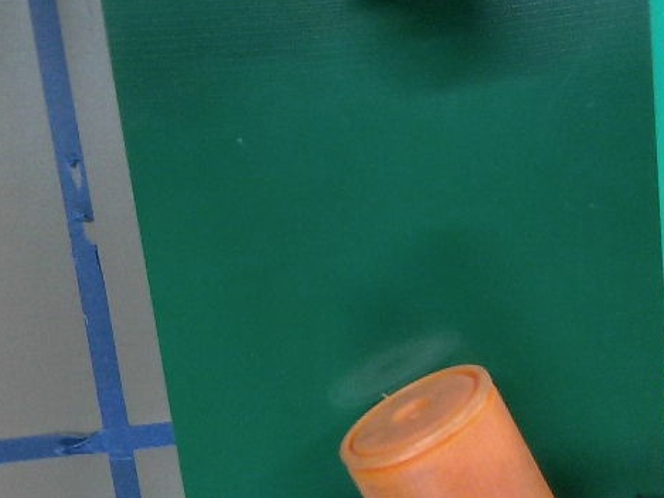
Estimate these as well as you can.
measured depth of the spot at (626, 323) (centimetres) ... 19.0
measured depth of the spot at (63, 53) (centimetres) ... 25.5
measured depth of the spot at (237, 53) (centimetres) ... 18.4
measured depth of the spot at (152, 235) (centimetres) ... 18.8
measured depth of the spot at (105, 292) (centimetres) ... 26.4
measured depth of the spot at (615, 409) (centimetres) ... 19.3
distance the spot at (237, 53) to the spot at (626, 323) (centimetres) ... 13.6
